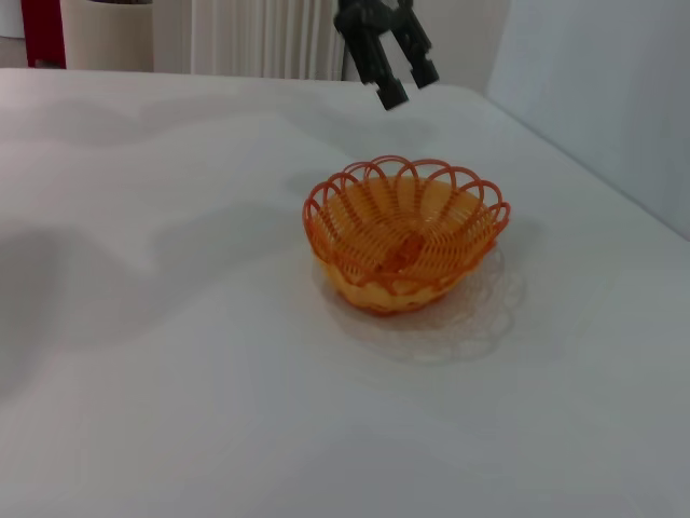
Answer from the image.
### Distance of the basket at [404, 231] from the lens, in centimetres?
roughly 47.1 cm

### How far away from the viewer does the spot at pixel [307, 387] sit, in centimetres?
roughly 34.2 cm

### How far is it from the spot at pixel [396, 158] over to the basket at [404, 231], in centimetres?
roughly 17.5 cm

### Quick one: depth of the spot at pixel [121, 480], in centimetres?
roughly 27.9 cm

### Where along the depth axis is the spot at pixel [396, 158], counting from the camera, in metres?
roughly 0.628 m

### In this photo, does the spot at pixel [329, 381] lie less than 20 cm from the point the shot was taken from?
no

